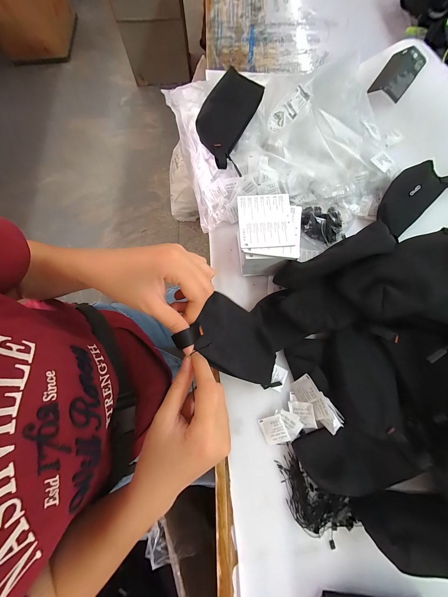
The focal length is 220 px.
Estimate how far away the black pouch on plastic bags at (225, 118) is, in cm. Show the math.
Edges: (251, 79), (218, 168)
Real size ≈ 18.8 cm
Apparent size = √((251 − 218)² + (168 − 79)²) = 95 px
Depth = focal length × real size ÷ apparent size = 220 × 18.8 ÷ 95 = 43.5 cm
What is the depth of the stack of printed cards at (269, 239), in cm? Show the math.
Edges: (269, 194), (269, 275)
Real size ≈ 15.1 cm
Apparent size = 275 − 194 = 81 px
Depth = focal length × real size ÷ apparent size = 220 × 15.1 ÷ 81 = 41.0 cm
